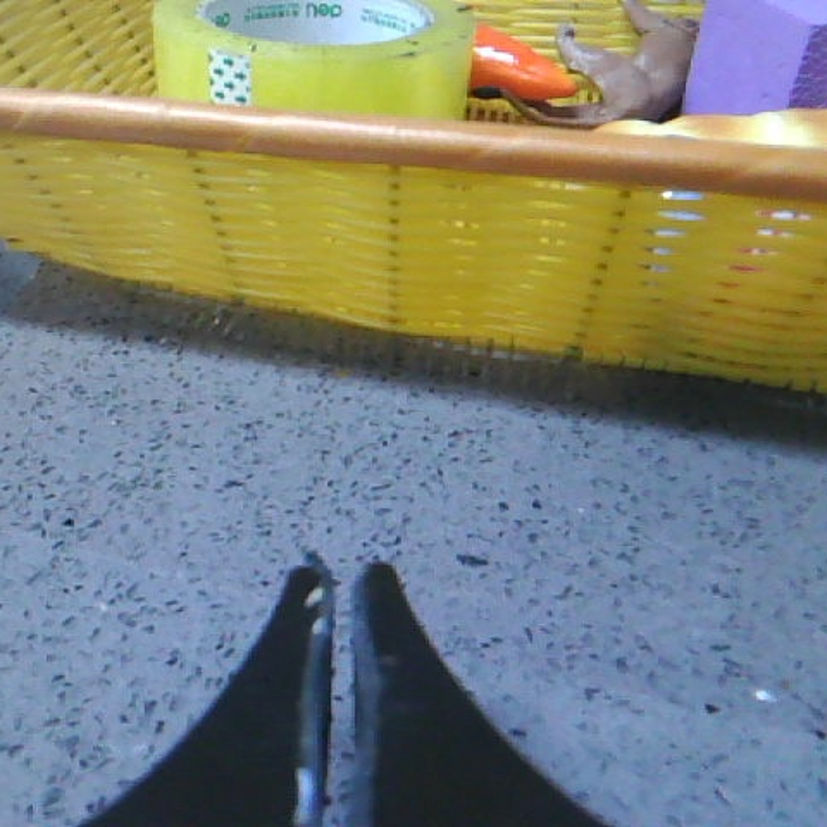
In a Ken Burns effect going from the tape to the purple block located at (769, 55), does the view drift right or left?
right
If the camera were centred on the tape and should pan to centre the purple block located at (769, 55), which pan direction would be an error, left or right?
left
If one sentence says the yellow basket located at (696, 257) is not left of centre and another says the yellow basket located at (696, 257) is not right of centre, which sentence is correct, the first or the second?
the first
